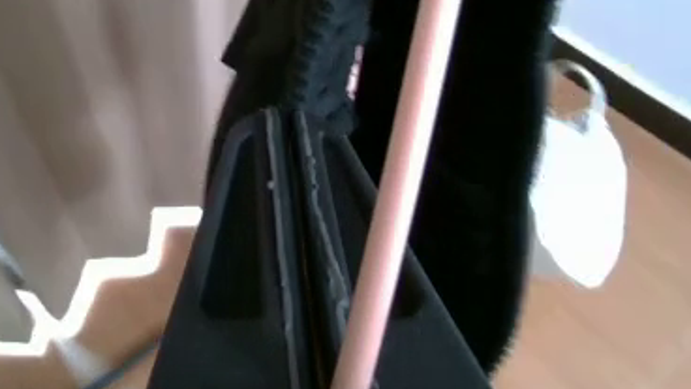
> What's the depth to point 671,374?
I'd say 1322 mm.
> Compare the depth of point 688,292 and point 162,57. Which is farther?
Probably point 688,292.
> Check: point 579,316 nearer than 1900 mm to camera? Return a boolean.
true
